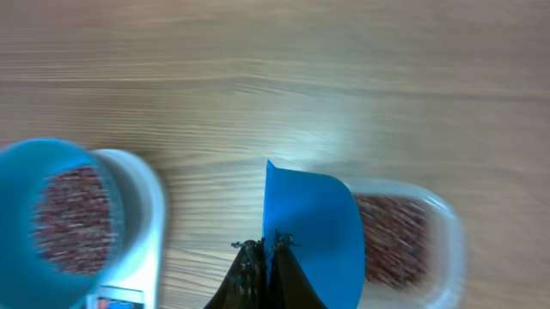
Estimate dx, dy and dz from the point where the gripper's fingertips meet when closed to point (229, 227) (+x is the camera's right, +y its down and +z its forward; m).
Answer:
(-0.053, 0.056, 0.244)

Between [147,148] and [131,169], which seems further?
[147,148]

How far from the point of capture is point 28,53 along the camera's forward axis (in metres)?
0.399

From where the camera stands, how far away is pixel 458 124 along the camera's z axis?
1.037ft

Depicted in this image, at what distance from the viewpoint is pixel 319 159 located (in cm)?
33.2

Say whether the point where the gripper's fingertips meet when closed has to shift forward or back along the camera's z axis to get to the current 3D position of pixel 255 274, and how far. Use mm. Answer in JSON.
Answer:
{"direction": "back", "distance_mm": 27}

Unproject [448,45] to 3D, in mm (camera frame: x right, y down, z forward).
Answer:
(207, -127, 325)

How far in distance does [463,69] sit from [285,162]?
9.21 inches

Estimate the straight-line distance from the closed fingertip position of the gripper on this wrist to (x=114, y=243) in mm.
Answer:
211

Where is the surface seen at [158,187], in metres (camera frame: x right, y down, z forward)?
(-0.138, 0.042, 0.336)

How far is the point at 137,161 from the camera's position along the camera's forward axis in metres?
0.339

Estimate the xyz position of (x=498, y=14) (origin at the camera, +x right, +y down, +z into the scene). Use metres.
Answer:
(0.262, -0.162, 0.322)

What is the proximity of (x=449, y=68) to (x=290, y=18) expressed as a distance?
7.91 inches

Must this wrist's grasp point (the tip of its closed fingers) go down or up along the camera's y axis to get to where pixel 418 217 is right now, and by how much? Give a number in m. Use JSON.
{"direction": "down", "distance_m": 0.029}

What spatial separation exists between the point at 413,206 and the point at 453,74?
0.167 metres

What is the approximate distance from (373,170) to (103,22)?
41.4 centimetres

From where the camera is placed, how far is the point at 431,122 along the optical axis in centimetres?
32.0

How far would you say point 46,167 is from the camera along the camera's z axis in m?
0.309

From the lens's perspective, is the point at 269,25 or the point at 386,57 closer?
the point at 386,57

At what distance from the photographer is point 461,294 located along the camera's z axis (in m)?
0.300

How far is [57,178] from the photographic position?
1.032ft

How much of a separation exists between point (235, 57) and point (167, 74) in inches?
3.73

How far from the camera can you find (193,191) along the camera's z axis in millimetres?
348

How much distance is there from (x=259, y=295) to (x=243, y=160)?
0.286 metres
